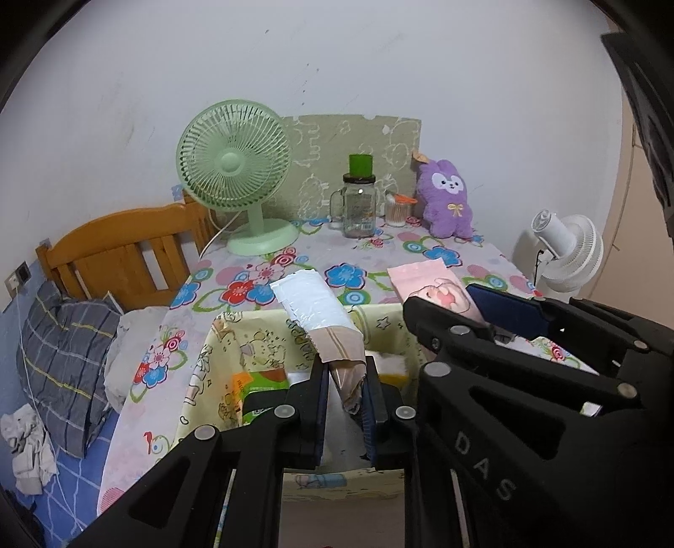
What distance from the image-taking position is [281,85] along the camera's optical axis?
46.3 cm

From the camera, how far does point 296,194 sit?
647mm

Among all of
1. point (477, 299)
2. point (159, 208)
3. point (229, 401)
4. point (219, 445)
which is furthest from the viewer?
point (159, 208)

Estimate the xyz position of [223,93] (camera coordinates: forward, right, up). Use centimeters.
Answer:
(44.8, -28.9, 49.8)

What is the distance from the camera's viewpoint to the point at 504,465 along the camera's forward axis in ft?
0.108

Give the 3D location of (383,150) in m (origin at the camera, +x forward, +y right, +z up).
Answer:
(0.595, 0.115, 0.376)

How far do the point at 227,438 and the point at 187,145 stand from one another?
0.475 metres

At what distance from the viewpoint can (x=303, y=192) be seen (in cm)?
64.4

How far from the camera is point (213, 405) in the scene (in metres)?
0.184

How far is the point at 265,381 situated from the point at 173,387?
0.158 m

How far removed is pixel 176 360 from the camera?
30.4cm

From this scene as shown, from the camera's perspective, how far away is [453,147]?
1.939 ft

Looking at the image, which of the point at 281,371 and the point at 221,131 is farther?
the point at 221,131

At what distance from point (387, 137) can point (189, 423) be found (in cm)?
69.5

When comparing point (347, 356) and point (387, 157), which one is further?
point (387, 157)

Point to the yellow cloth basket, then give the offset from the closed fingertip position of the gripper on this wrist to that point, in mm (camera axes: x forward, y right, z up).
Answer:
(219,350), offset (87, -110, -17)

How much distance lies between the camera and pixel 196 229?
24.39 inches

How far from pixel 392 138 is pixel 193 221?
22.57 inches

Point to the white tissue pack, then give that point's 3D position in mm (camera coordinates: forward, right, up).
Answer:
(314, 306), at (133, -13, -6)
